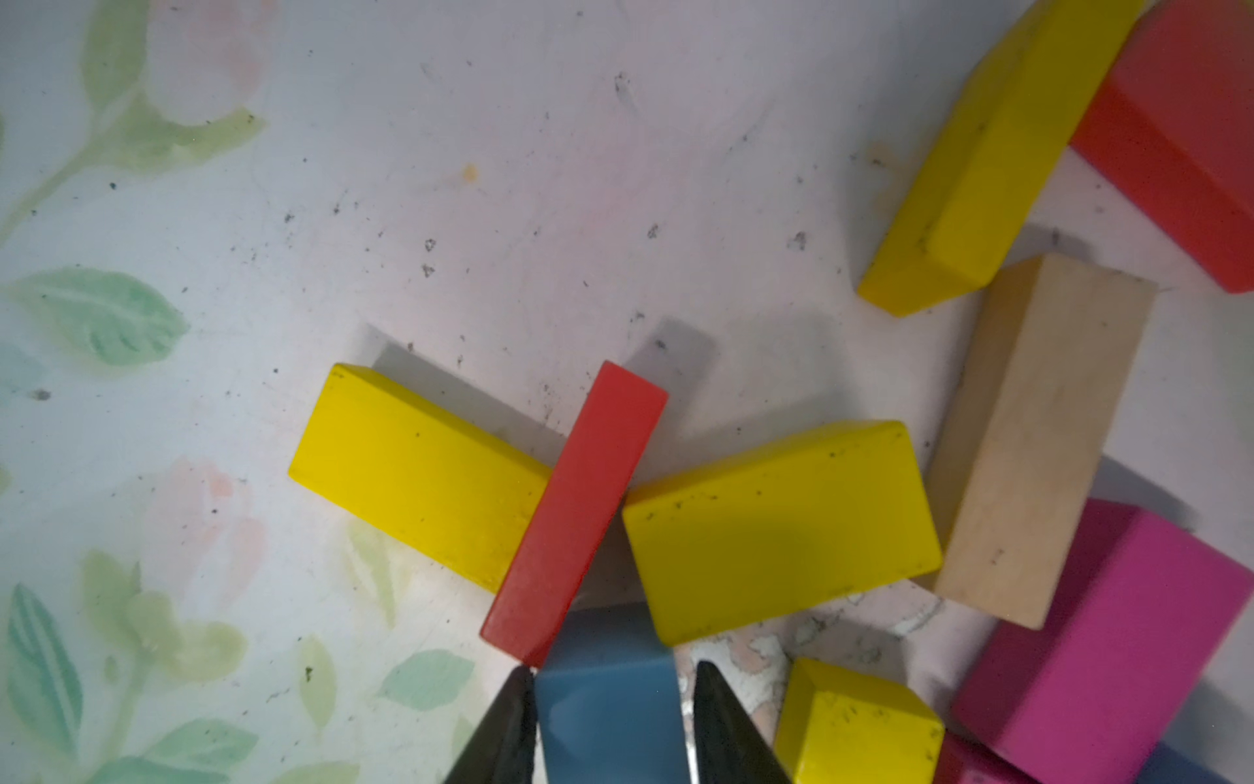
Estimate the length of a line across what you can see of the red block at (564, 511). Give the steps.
True span ≈ 1.5 cm
Edge pixels: (541, 501), (606, 531)
Span in pixels = sqrt((606 - 541)^2 + (531 - 501)^2) = 72 px
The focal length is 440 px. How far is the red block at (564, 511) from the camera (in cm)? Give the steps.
Depth = focal length * true span / span in pixels = 440 * 1.5 / 72 = 9.2 cm
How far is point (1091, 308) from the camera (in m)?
0.096
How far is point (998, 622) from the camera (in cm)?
11.1
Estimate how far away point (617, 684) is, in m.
0.085
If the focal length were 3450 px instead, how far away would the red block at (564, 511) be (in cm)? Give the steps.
Depth = focal length * true span / span in pixels = 3450 * 1.5 / 72 = 71.9 cm
